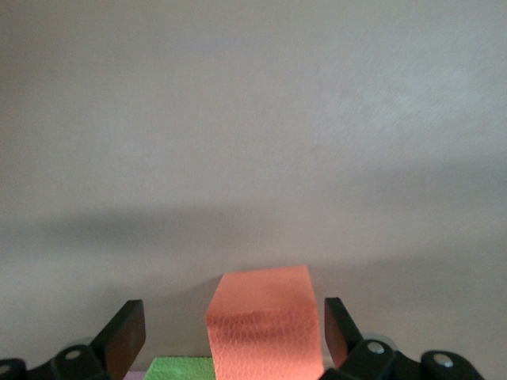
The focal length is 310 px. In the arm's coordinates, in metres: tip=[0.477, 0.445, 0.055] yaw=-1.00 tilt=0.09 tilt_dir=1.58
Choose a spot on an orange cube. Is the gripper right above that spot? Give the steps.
Orange cube: pixel (263, 324)
Where the gripper would land: (236, 297)
Offset right in the picture: about 0.016 m
Offset up in the picture: about -0.009 m
Picture right, in the arm's axes = (cos(yaw), sin(yaw)) = (cos(-1.00), sin(-1.00)) = (0.540, -0.841)
Picture up, in the arm's axes = (-sin(yaw), cos(yaw)) = (0.841, 0.540)
Move = offset right * picture right + offset up * picture up = 0.016 * (0.540, -0.841) + (-0.009) * (0.841, 0.540) = (0.001, -0.018) m
Target = tip + move = (0.477, 0.445) + (0.001, -0.018) = (0.478, 0.427) m
Length of the move = sqrt(0.001^2 + (-0.018)^2) = 0.018 m
Lined up (within 0.02 m)? 0.018 < 0.02, so yes
